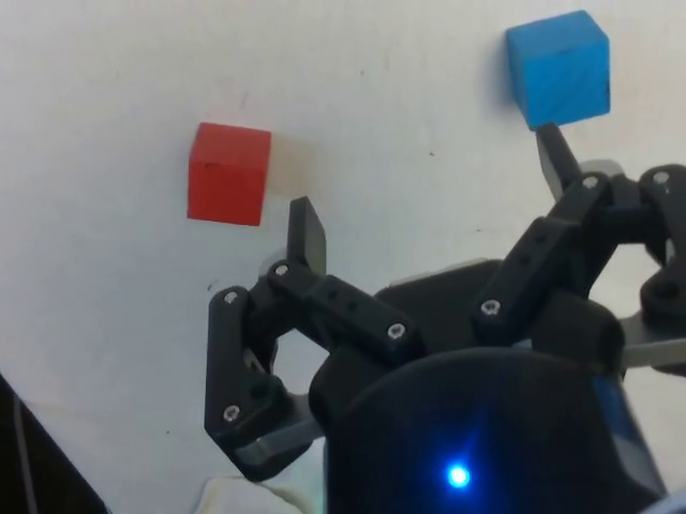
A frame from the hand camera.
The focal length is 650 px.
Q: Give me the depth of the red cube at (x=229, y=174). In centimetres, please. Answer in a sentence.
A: The red cube at (x=229, y=174) sits 42.5 cm from the camera.
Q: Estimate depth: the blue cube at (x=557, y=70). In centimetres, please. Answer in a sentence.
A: The estimated depth of the blue cube at (x=557, y=70) from the camera is 38.4 cm.
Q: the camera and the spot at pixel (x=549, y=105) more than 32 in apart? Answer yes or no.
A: No.
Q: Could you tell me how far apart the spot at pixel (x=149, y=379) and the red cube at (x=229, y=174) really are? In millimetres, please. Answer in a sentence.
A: Taking depth into account, the spot at pixel (x=149, y=379) and the red cube at (x=229, y=174) are 287 mm apart.
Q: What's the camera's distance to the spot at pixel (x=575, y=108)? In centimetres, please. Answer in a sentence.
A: The depth of the spot at pixel (x=575, y=108) is 39.9 cm.
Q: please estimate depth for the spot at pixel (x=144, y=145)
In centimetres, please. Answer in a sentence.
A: Measured from the camera, the spot at pixel (x=144, y=145) is 46.7 cm away.
